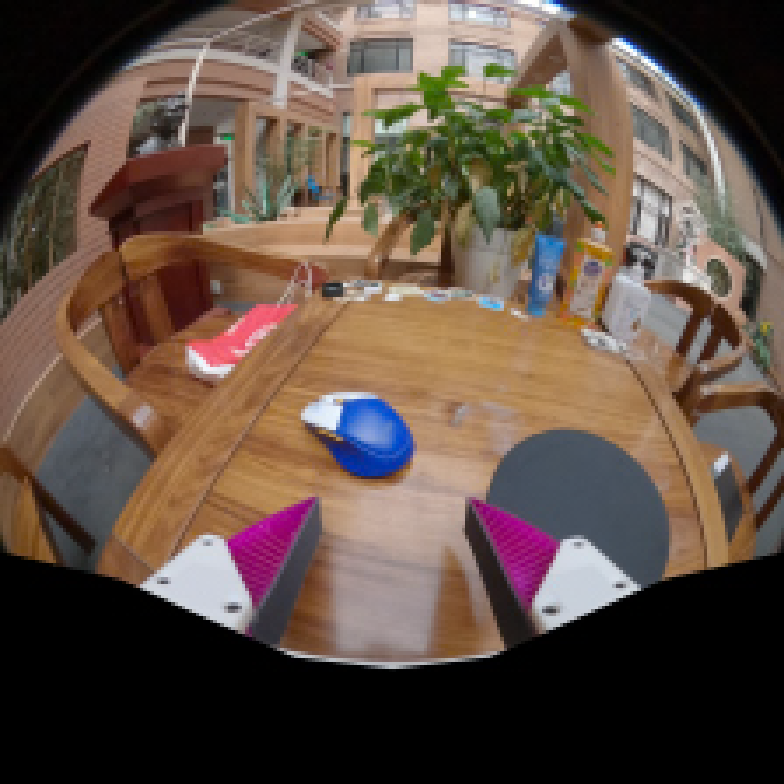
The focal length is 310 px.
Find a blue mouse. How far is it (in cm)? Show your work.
Location: (365, 435)
Endpoints: (334, 456), (386, 404)
Size in pixels = √((386 − 334)² + (456 − 404)²) = 74 px
Actual size ≈ 6.1 cm
Distance from the camera = focal length × actual size ÷ size in pixels = 310 × 6.1 ÷ 74 = 25.6 cm
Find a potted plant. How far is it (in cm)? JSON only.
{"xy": [495, 176], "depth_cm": 79.1}
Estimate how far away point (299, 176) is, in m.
4.949
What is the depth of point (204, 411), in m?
0.289
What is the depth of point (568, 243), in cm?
141.6
